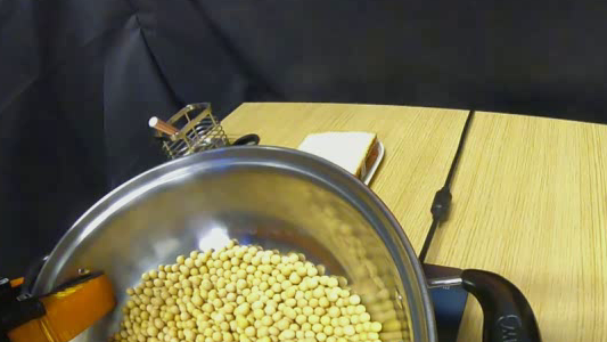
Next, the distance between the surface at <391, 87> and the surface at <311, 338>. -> They're about 22.1 in apart.
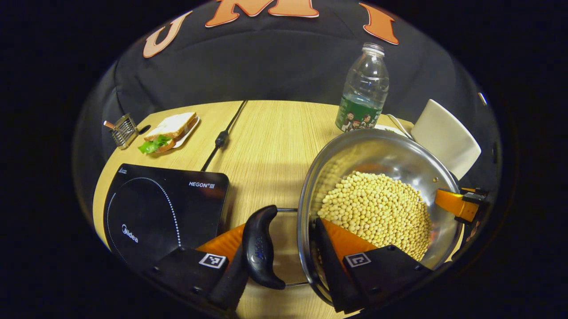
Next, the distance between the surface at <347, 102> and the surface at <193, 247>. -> They're about 10.7 in apart.
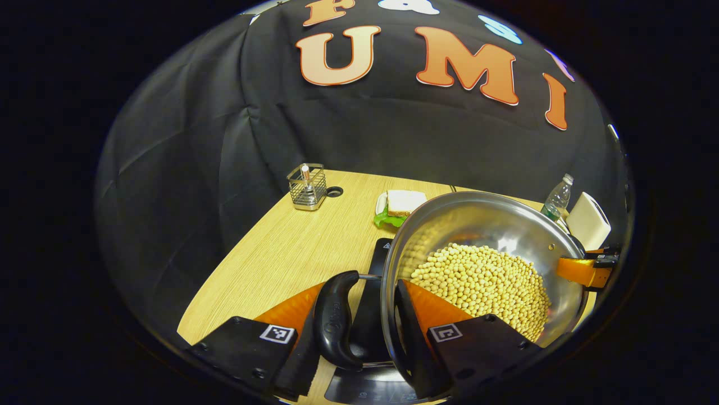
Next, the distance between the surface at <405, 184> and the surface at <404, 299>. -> They're about 19.8 in apart.
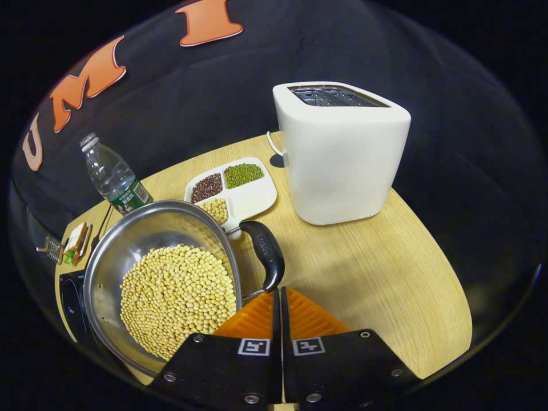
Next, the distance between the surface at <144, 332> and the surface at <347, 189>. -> They're about 12.7 in apart.
